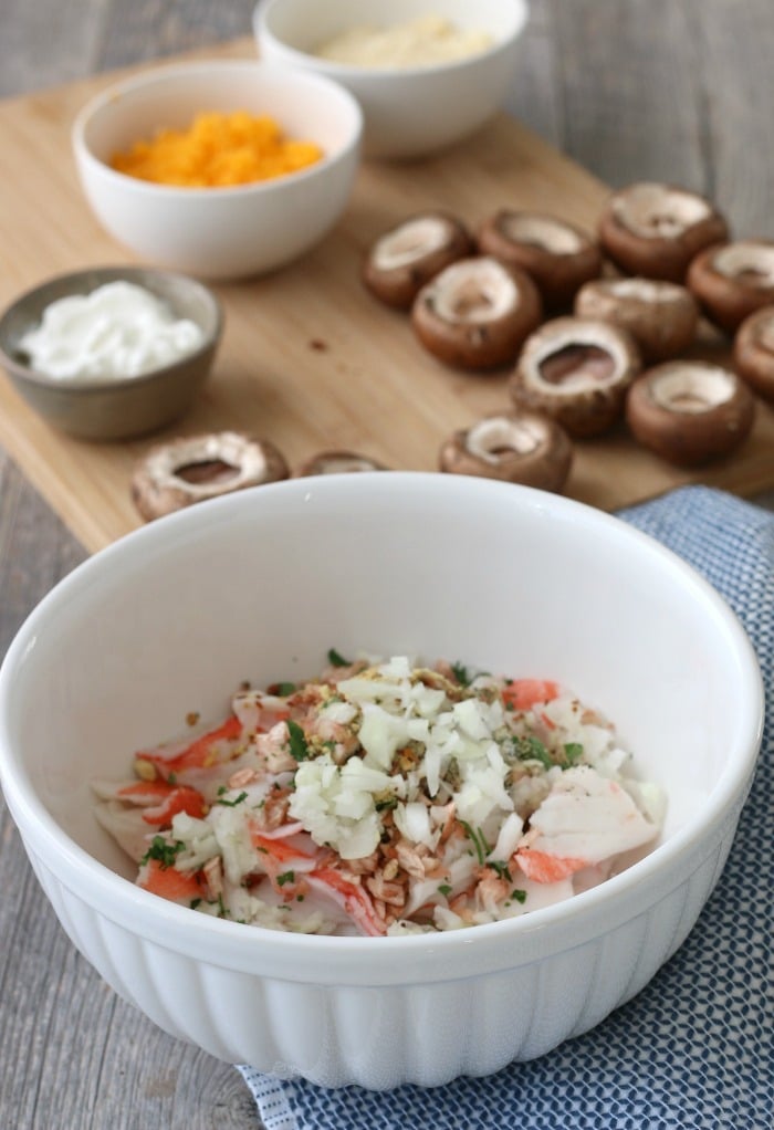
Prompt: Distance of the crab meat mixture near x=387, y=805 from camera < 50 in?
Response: yes

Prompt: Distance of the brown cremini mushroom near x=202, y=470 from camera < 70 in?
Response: yes

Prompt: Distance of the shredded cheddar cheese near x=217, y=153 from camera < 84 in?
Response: yes

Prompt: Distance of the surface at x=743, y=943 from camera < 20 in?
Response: no

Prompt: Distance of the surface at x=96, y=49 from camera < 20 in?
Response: no

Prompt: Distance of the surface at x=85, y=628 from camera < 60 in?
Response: yes

